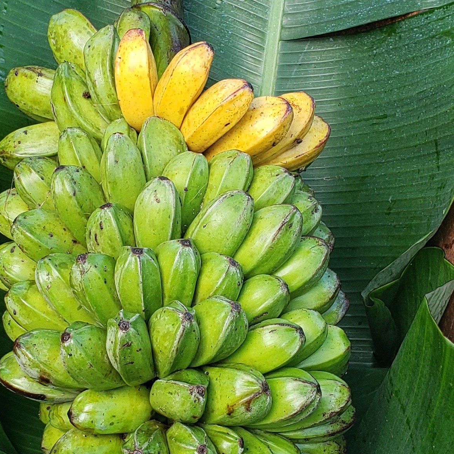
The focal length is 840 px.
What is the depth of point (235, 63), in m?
1.02
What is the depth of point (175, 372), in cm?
69.6
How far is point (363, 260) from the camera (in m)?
0.97
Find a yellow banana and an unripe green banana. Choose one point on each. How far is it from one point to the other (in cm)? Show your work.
Yellow banana: pixel (135, 78), depth ≈ 79.4 cm
Unripe green banana: pixel (102, 70), depth ≈ 81.5 cm
Offset in the image plane ≈ 3.5 cm
Depth offset = 81.5 - 79.4 = 2.1 cm
Total distance = √(offset in the image plane² + depth offset²) = √(3.5² + 2.1²) = 4.1 cm
